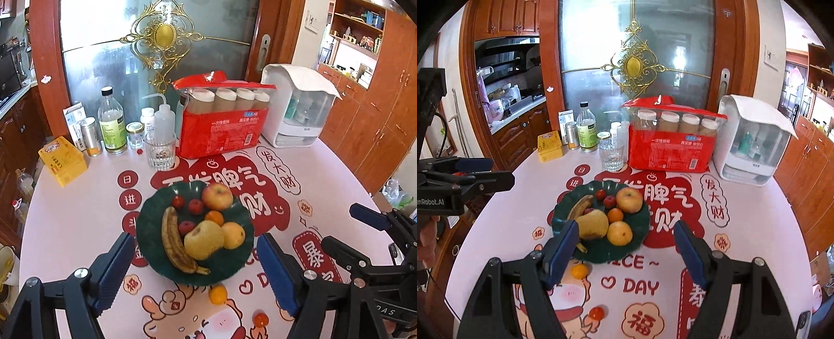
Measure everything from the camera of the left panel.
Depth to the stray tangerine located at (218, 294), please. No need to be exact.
11 in.
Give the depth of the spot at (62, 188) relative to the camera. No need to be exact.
16 in.
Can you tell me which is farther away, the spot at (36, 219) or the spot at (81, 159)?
The spot at (81, 159).
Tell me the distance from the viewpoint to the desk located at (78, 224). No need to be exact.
13 in.
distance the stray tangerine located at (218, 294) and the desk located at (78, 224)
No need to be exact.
13 in.
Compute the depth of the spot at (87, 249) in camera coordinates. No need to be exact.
12 in.
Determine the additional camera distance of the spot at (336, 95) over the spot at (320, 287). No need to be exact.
19 in.
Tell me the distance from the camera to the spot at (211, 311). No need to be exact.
10 in.
